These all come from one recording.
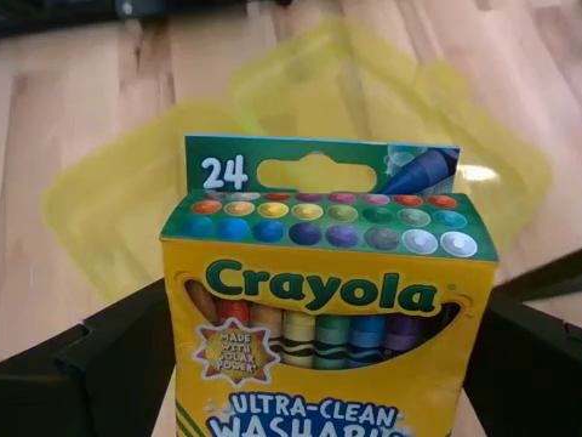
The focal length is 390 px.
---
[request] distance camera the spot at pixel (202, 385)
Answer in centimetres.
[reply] ~8.6 centimetres
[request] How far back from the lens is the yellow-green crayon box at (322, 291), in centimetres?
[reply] ~7.5 centimetres
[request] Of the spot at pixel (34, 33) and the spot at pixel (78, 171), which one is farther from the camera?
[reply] the spot at pixel (34, 33)
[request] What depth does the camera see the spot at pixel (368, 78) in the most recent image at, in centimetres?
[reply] ~32.5 centimetres
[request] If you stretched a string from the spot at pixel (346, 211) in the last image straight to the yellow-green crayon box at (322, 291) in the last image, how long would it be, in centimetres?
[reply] ~1.8 centimetres
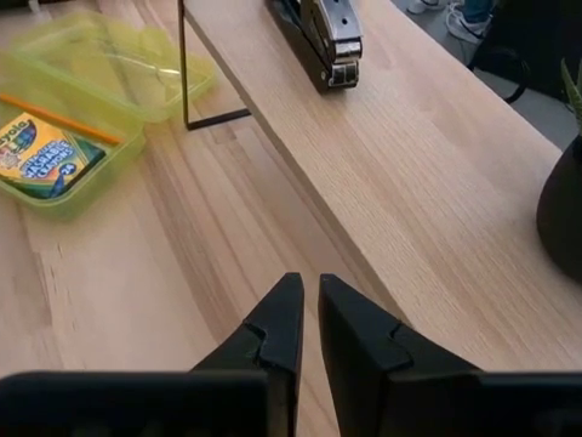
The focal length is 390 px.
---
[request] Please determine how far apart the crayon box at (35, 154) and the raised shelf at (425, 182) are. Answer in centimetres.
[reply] ~34.6 centimetres
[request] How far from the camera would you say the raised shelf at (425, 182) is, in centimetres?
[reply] ~26.0 centimetres
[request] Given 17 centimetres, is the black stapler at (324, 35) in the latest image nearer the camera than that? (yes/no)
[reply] no
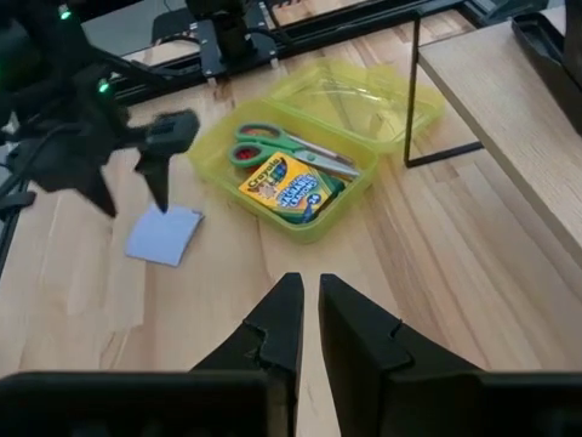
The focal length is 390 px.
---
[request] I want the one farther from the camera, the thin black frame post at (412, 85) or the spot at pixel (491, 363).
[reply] the thin black frame post at (412, 85)
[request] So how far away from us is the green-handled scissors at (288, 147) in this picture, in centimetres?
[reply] ~49.0 centimetres
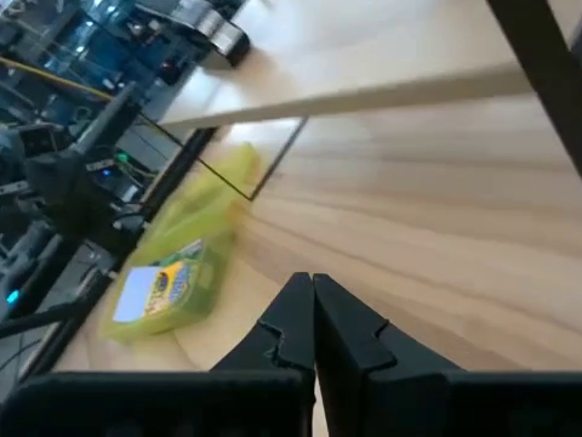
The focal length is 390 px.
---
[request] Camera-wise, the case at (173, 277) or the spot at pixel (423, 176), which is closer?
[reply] the spot at pixel (423, 176)
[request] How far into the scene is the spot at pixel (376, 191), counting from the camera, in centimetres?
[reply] ~35.2 centimetres
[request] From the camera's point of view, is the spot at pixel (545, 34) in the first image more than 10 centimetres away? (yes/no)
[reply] yes
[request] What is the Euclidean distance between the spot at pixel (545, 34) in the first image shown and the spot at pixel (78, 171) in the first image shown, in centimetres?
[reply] ~40.6 centimetres
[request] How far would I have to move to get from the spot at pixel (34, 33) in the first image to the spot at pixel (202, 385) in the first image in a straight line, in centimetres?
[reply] ~40.5 centimetres
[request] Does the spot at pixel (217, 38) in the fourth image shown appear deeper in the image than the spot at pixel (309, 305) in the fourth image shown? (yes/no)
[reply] yes
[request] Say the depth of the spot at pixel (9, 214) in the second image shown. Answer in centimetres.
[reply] ~35.6 centimetres
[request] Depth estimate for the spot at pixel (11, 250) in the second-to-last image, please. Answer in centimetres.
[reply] ~51.5 centimetres
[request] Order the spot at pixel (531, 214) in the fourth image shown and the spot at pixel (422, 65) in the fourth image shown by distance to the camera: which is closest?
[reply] the spot at pixel (422, 65) in the fourth image shown
